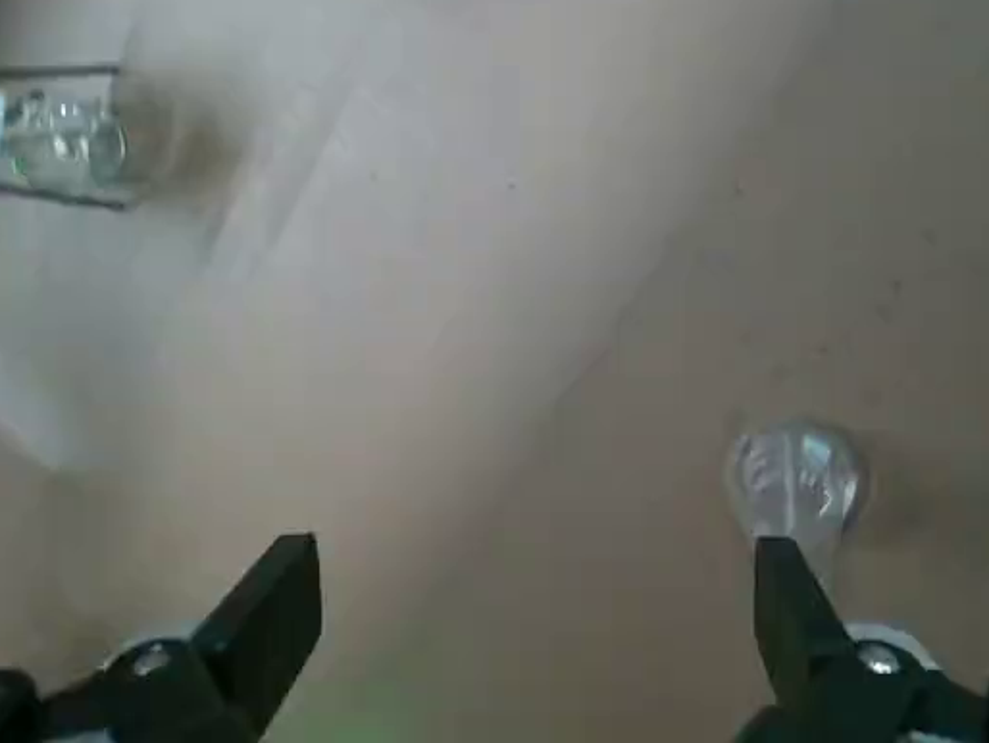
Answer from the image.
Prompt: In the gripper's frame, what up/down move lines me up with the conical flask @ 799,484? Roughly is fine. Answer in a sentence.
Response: Move the gripper 122 mm down.

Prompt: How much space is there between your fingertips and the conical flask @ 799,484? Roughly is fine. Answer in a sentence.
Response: That's about 394 mm.

